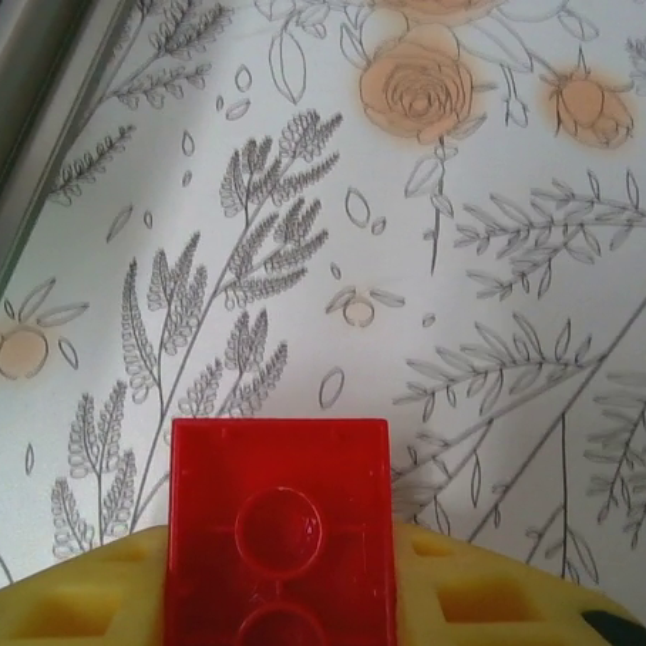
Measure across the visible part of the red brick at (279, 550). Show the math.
True size ≈ 3.2 cm
Edge pixels: (170, 550), (392, 550)
Apparent size = 392 - 170 = 222 px
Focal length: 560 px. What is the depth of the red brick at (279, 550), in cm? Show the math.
Distance from the camera = focal length * true size / apparent size = 560 * 3.2 / 222 = 8.1 cm
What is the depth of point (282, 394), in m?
0.107
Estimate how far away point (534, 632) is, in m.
0.060
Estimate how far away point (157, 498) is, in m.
0.102
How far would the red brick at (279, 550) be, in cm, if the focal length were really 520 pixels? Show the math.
Distance from the camera = focal length * true size / apparent size = 520 * 3.2 / 222 = 7.5 cm
